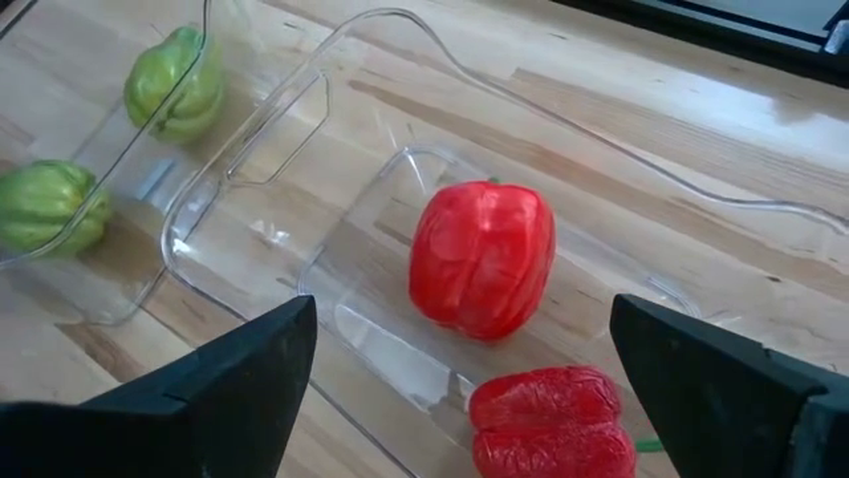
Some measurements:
(1) Would a rightward swipe starting at the red pepper at (484, 240), as seen by the camera, head toward the green pepper at (45, 187)?
Solution: no
(2) A speaker who always confuses left and right asks for 'the right one' of the green pepper at (45, 187) and the red pepper at (484, 240) in this picture. Which do they actually want, the green pepper at (45, 187) or the red pepper at (484, 240)?
Solution: the green pepper
